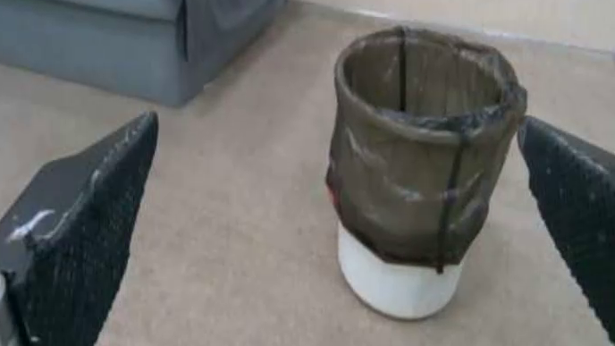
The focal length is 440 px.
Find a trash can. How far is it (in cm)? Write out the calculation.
Pixel: (422, 173)
Edge pixels: (331, 139), (490, 201)
Size in the image = √((490 − 331)² + (201 − 139)²) = 171 px
True size ≈ 21.8 cm
Distance from the camera = focal length × true size ÷ size in the image = 440 × 21.8 ÷ 171 = 56.1 cm
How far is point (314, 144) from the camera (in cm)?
95.8
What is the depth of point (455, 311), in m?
0.64
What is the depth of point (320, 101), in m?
1.10
